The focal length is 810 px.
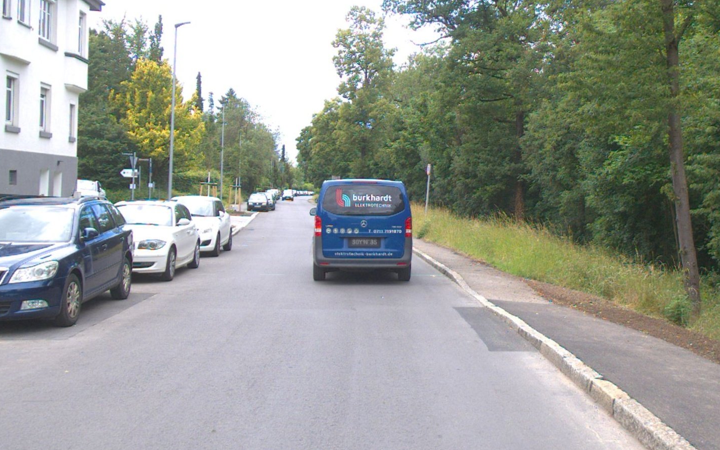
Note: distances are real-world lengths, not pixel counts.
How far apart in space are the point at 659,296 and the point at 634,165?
1078 cm

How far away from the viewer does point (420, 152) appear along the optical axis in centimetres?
6865

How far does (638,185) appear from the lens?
26.5 m

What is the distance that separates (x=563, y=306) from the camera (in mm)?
12373

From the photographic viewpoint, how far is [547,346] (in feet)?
27.7

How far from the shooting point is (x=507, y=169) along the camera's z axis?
148 ft

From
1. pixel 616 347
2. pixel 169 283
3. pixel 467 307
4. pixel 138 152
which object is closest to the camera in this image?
pixel 616 347

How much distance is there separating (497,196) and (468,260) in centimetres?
2899

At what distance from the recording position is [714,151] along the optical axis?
21277 millimetres

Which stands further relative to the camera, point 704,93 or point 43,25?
point 43,25

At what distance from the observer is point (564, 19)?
17917 millimetres

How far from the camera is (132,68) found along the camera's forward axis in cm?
5567

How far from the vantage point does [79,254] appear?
10.3m

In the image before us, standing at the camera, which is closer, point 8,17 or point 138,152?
point 8,17

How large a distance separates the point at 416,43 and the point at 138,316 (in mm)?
40407

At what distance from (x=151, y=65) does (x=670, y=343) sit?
48.7 metres

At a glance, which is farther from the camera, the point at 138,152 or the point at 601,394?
the point at 138,152

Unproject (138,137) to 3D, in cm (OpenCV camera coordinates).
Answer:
(-1364, -517, 5103)

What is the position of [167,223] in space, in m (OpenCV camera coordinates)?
(-3.67, -0.02, 15.79)

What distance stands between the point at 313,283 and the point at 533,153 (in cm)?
2768

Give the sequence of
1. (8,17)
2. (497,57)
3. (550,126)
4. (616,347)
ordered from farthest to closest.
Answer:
(497,57), (550,126), (8,17), (616,347)

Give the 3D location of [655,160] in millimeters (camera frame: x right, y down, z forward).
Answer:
(9434, -1977, 25331)

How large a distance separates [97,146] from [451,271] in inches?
1533
